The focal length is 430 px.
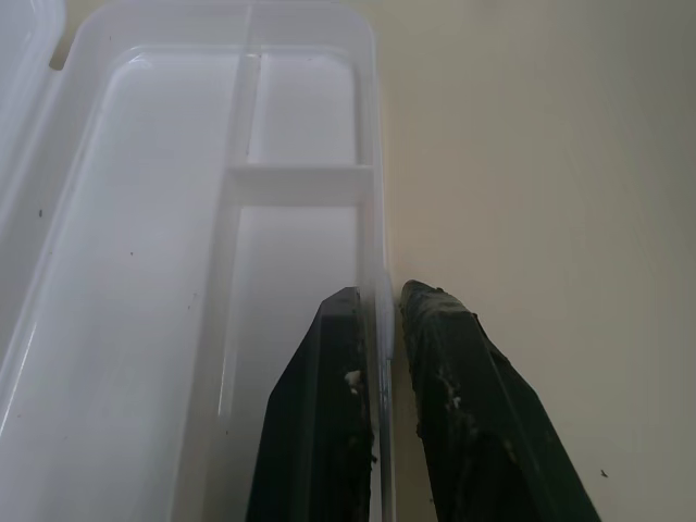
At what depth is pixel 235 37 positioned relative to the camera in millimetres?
131

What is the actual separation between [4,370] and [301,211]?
0.082 metres

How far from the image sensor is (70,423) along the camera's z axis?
0.313 feet

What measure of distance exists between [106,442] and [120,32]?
12.5cm

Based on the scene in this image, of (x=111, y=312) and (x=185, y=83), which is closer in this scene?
(x=111, y=312)

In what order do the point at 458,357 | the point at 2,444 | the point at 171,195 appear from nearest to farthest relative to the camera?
the point at 458,357 < the point at 2,444 < the point at 171,195

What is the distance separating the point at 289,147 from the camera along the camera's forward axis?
5.22 inches

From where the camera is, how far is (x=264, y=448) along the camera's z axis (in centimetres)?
6.2

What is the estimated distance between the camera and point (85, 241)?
0.114 m

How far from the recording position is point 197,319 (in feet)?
0.345

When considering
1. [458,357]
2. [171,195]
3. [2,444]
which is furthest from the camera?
[171,195]

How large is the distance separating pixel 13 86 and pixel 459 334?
0.142 m

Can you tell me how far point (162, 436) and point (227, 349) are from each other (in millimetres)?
23

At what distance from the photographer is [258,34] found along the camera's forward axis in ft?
0.432

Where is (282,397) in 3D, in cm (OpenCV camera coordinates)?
(-1.0, 2.1, 6.7)

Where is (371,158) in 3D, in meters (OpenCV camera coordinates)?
(0.006, -0.029, 0.117)

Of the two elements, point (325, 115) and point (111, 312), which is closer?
point (111, 312)

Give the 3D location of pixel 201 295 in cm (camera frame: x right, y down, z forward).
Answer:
(-3.7, 0.8, 10.8)

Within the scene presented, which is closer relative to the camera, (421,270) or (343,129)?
(421,270)

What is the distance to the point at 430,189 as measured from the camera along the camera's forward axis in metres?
0.115

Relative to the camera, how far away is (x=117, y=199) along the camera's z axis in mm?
120

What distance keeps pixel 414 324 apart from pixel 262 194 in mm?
59
